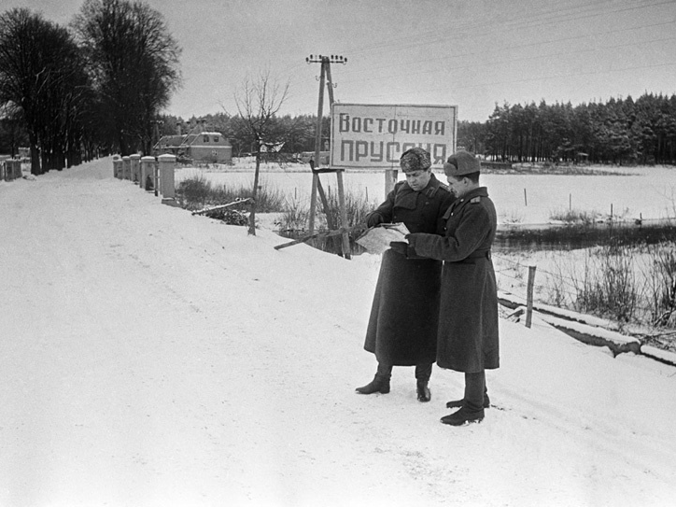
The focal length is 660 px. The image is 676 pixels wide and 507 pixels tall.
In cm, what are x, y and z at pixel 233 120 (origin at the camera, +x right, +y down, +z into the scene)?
(-241, -307, 1534)

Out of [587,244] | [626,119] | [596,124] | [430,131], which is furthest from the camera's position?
[596,124]

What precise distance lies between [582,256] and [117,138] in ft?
86.1

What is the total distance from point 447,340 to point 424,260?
21.9 inches

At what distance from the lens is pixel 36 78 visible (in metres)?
25.9

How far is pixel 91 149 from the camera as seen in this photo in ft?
226

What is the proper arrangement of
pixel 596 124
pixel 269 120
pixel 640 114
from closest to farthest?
pixel 269 120
pixel 640 114
pixel 596 124

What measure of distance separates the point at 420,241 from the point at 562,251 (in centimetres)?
1423

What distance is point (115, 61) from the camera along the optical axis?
83.5 ft

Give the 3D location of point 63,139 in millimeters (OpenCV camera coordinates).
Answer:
(-18396, -7625, 44620)

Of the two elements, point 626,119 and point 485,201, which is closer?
point 485,201

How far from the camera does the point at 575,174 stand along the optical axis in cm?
4929

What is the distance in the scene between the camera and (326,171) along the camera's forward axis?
1078 cm

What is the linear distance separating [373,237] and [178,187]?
71.7 feet

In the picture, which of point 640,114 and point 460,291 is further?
point 640,114

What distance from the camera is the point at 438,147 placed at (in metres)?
10.0

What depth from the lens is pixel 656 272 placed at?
11.5 m

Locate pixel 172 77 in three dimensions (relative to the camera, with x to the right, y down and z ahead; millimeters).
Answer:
(-5649, -5987, 22657)

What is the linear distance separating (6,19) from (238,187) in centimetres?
995

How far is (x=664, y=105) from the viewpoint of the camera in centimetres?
3346

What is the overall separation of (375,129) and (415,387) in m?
6.36

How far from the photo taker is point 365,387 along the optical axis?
4.48 m

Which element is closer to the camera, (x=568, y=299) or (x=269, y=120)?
(x=568, y=299)
